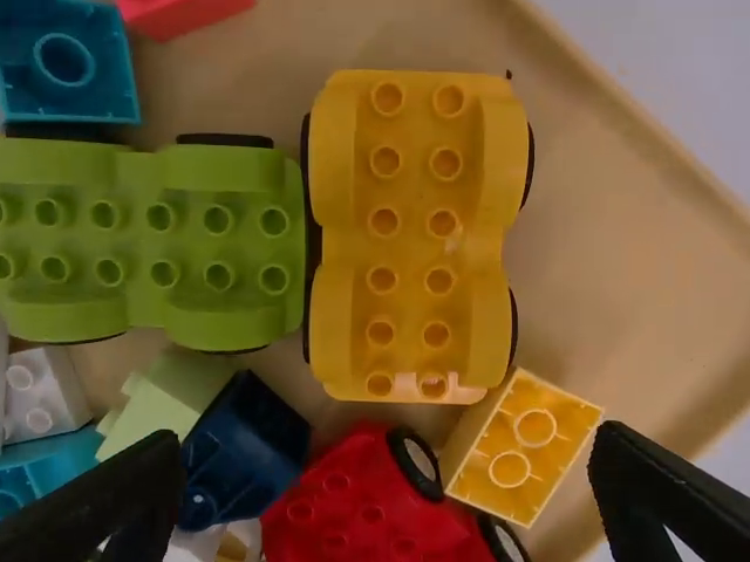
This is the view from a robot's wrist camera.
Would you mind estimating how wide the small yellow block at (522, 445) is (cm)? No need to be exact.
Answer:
4
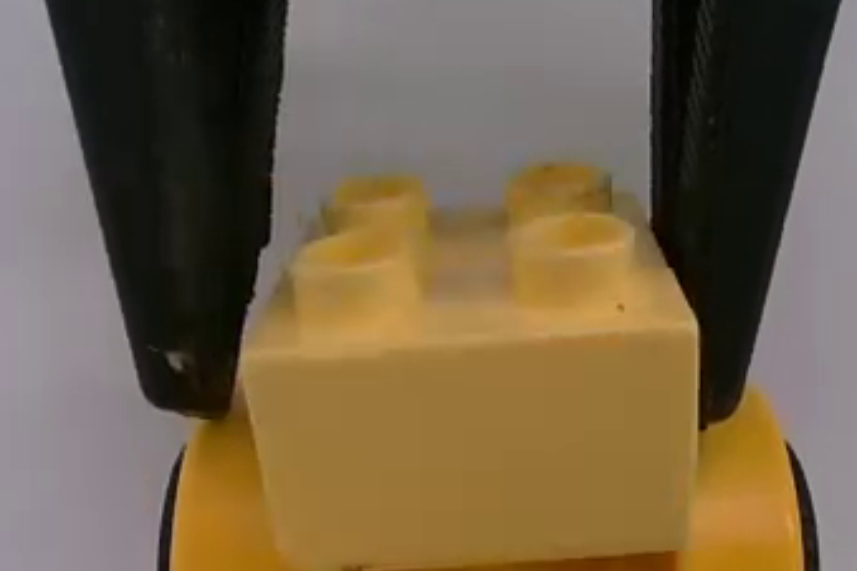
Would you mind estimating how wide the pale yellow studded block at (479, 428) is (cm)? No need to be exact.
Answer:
3
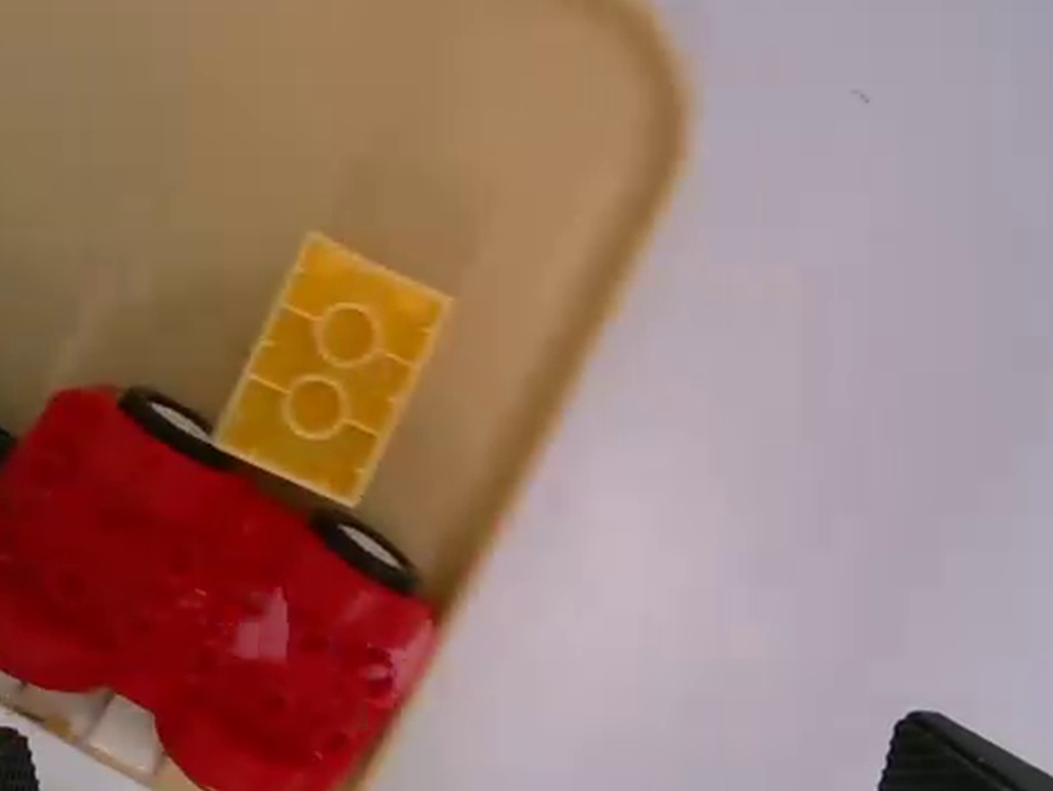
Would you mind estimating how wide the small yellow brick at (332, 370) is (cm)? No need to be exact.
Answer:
3
